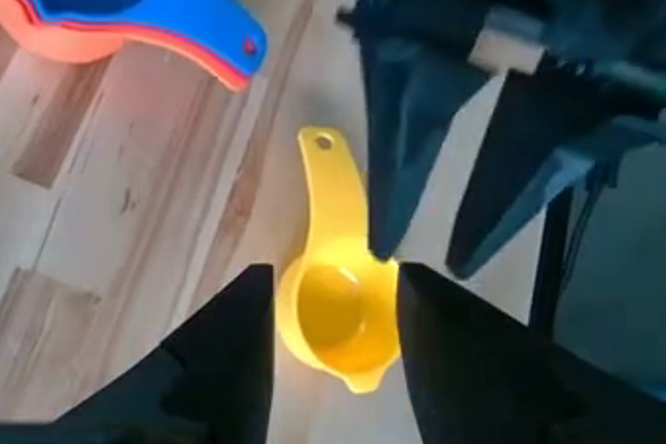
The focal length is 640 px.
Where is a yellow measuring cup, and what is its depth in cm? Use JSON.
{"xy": [334, 295], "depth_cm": 37.0}
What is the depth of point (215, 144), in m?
0.36
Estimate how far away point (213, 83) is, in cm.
37.0
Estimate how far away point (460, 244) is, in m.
0.22
